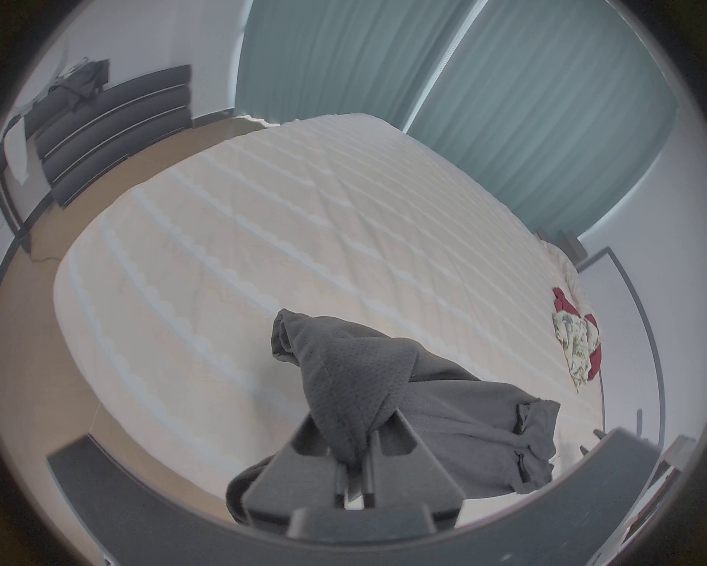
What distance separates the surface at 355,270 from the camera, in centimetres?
26.4 centimetres
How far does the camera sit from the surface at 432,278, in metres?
0.318 metres
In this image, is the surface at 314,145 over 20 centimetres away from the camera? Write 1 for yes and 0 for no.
1
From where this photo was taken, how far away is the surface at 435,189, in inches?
22.0 inches
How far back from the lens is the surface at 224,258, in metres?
0.203 metres
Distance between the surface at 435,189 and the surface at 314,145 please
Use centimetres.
39.6 centimetres
